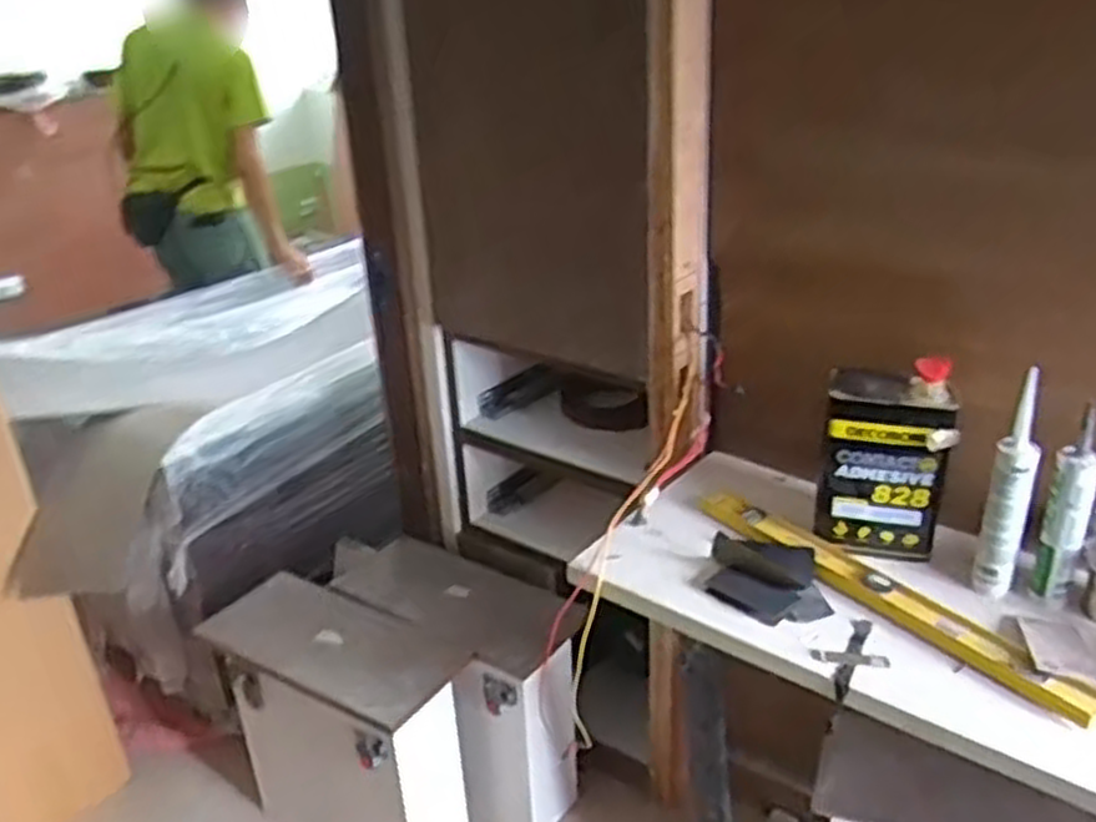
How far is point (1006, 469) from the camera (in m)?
1.222
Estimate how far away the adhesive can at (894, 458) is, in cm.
133.6
